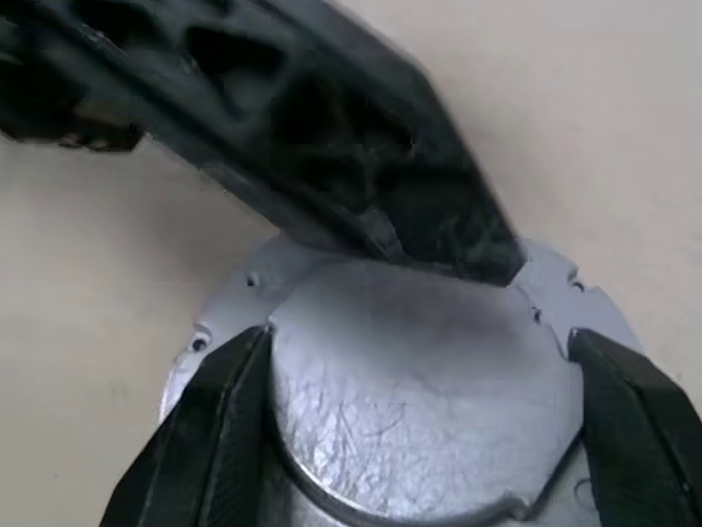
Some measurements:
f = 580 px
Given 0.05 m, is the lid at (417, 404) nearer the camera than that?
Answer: nope
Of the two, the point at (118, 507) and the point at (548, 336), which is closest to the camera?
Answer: the point at (118, 507)
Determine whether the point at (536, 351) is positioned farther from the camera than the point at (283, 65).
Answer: yep
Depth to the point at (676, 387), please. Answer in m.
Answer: around 0.080 m
